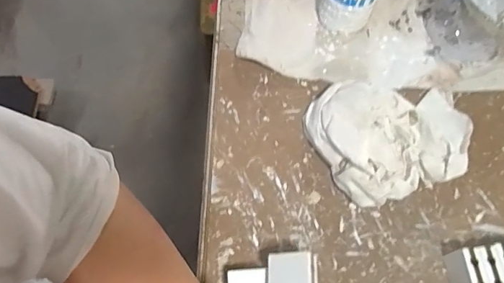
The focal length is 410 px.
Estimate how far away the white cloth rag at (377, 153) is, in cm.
45.6
